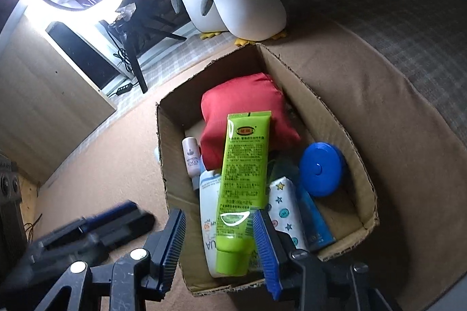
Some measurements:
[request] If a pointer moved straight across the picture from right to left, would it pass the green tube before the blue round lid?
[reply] No
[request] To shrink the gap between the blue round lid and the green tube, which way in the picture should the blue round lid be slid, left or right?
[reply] Left
